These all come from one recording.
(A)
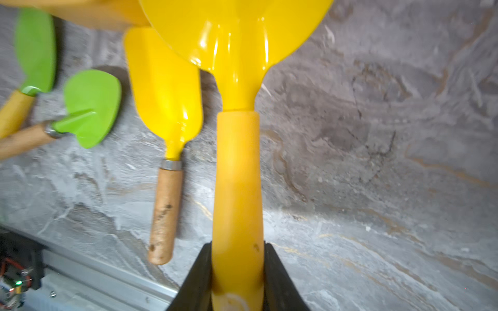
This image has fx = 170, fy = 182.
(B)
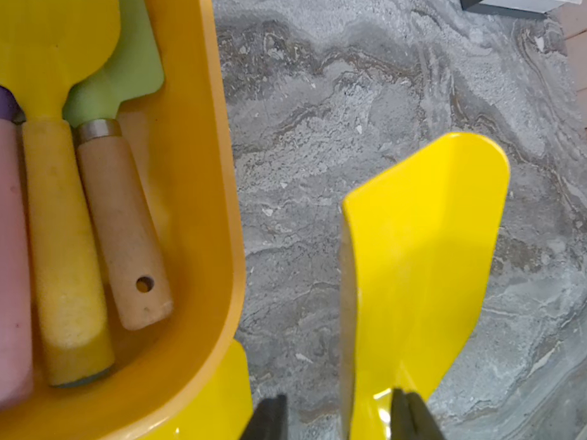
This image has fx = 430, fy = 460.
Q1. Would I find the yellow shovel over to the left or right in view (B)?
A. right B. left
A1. A

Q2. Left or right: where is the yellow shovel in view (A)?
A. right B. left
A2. B

